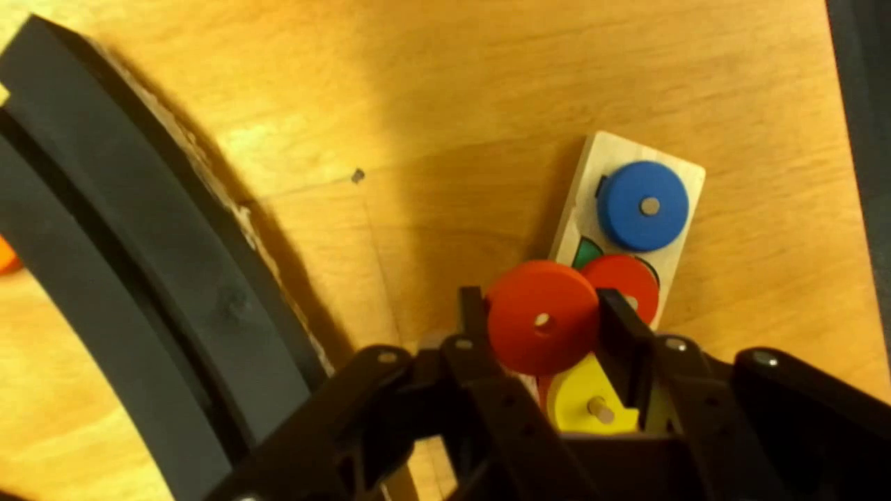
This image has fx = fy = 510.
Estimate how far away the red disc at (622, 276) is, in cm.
21.8
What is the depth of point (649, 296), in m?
0.210
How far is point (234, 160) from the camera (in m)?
0.212
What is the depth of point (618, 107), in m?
0.229
